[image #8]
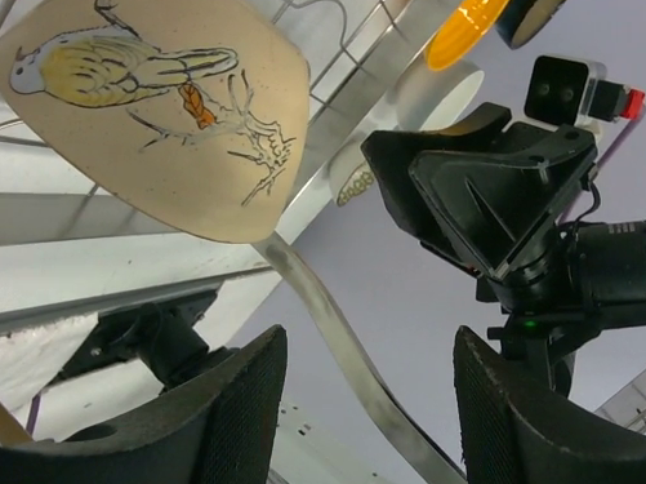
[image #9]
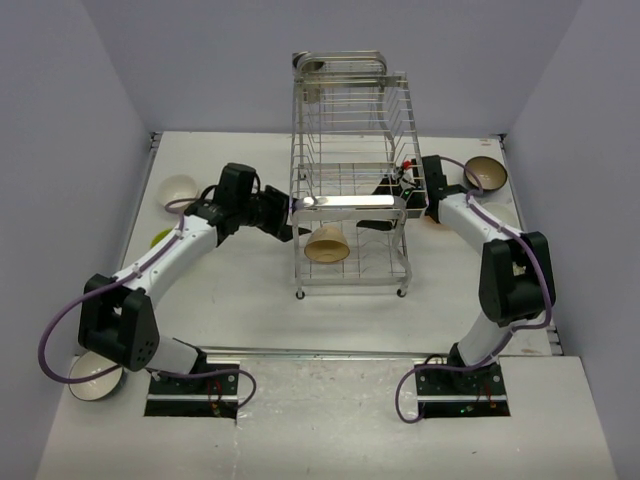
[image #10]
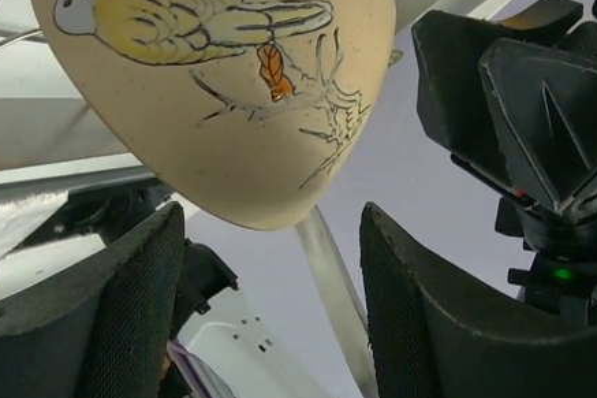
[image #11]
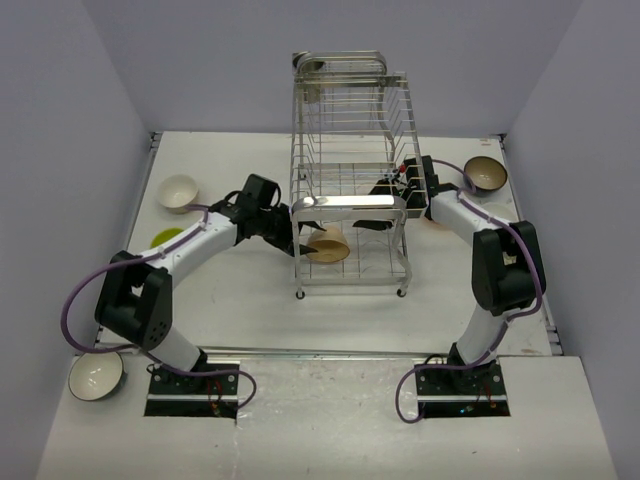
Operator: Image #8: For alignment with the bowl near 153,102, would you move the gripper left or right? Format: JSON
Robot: {"estimate": "left"}
